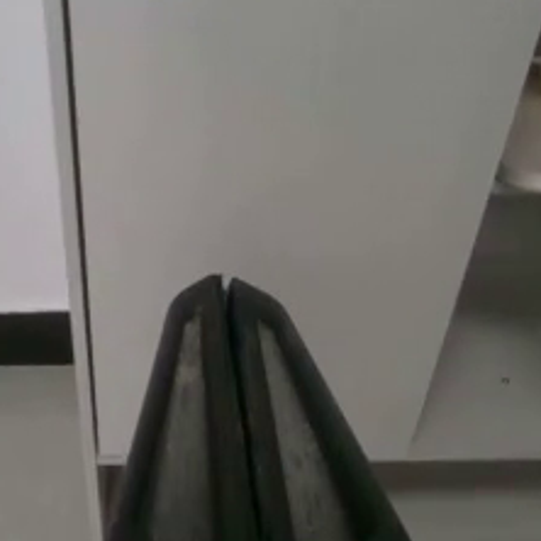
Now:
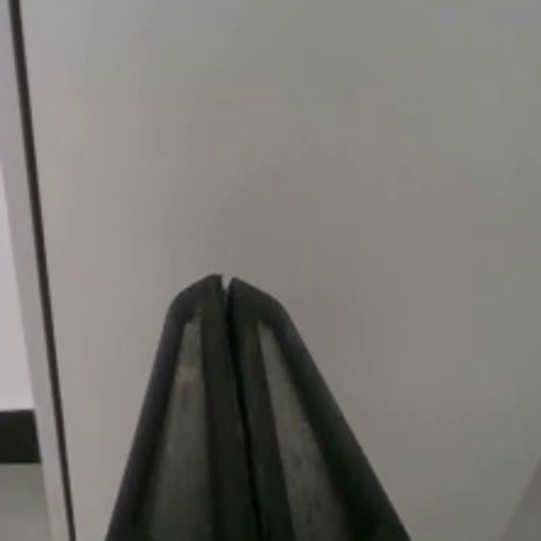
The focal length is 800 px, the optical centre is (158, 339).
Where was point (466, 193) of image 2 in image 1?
[389, 46]
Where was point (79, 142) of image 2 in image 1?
[111, 2]
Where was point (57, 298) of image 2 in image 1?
[91, 130]
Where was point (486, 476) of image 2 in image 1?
[421, 297]
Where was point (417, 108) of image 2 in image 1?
out of view
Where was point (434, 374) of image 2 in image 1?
[375, 201]
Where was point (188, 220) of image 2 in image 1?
[188, 66]
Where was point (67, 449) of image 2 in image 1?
[94, 266]
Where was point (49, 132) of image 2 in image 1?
out of view
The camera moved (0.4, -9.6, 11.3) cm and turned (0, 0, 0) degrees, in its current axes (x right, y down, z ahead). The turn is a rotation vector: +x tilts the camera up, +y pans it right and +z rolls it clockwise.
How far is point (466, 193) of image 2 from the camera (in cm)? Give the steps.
Match in image 1: (389, 46)
Lens distortion: small
With the camera's turn undone = (389, 46) rotated by (0, 0, 0) degrees = (389, 46)
Disparity in y = 46 - 193 = -147 px
Pixels from centre = 46 - 339 = -293 px
Depth = (focal length · move down - pixels from centre · move ahead) / disparity = (800 · (-9.6) - (-293) · 11.3) / (-147) = (-7680 - (-3310.9)) / (-147) = -4369.1 / (-147) = 29.7 cm
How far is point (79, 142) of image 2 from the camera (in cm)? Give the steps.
Match in image 1: (111, 2)
Lens distortion: small
With the camera's turn undone = (111, 2) rotated by (0, 0, 0) degrees = (111, 2)
Disparity in y = 2 - 142 = -140 px
Pixels from centre = 2 - 339 = -337 px
Depth = (focal length · move down - pixels from centre · move ahead) / disparity = (800 · (-9.6) - (-337) · 11.3) / (-140) = (-7680 - (-3808.1)) / (-140) = -3871.9 / (-140) = 27.7 cm
